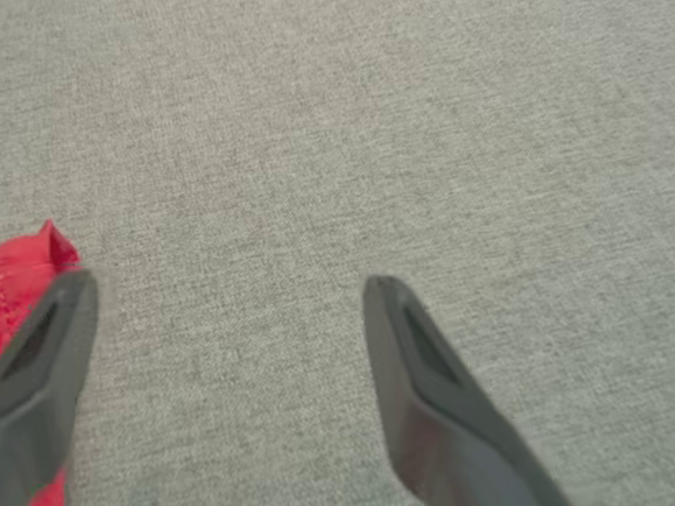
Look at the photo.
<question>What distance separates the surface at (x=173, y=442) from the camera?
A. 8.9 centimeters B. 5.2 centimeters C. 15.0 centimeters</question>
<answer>C.</answer>
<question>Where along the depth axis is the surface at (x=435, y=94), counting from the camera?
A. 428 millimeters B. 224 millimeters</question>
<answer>B.</answer>
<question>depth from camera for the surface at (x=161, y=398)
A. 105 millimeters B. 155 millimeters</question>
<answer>B.</answer>
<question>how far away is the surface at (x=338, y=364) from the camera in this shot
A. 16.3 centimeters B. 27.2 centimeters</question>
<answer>A.</answer>
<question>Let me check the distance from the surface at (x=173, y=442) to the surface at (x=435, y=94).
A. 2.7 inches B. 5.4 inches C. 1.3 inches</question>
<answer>B.</answer>
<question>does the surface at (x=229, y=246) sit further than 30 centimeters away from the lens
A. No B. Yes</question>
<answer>A.</answer>
